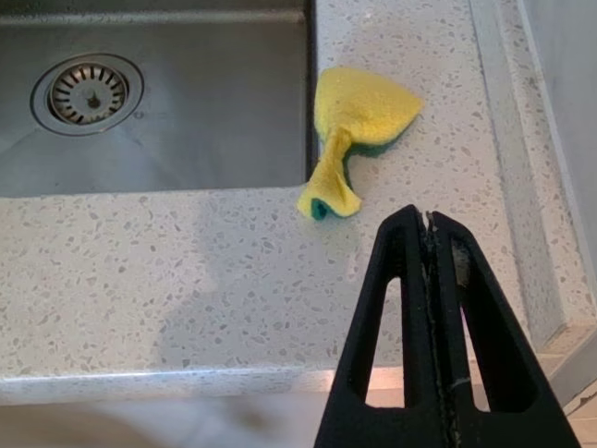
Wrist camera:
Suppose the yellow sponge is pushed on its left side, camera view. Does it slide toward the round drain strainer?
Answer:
No.
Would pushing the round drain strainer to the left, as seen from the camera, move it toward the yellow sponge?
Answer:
No.
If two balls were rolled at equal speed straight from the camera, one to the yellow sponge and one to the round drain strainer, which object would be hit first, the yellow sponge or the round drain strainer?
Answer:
The yellow sponge.
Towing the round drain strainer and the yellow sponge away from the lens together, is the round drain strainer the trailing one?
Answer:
No.
